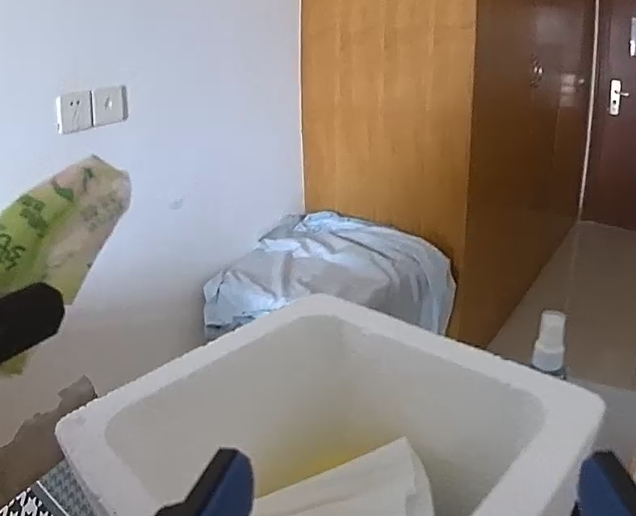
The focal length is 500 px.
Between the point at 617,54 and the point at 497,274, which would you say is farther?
the point at 617,54

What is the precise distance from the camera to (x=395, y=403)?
25.3 cm

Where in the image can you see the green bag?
[42, 234]

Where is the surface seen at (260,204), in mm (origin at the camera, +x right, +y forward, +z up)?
(-183, 1548, 169)

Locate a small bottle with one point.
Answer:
(549, 343)

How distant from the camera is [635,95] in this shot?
2885 mm

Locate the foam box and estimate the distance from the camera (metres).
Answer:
[332, 314], 0.272 metres

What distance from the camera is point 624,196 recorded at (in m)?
3.148

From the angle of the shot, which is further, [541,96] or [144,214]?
[541,96]

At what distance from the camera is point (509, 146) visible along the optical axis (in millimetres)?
1611

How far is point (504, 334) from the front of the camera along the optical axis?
6.372 ft

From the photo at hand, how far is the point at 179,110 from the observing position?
1231mm

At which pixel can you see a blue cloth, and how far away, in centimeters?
[326, 266], 137.9 centimeters

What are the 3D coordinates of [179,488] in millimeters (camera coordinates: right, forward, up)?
(-75, 226, -113)

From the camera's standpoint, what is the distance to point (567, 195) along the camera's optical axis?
2.798 m

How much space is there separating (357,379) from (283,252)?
4.061 feet

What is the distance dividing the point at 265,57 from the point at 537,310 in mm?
1606

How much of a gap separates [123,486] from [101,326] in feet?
3.625

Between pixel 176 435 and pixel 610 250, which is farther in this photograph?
pixel 610 250

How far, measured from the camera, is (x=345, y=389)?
0.278 metres

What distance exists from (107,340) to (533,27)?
5.851 feet
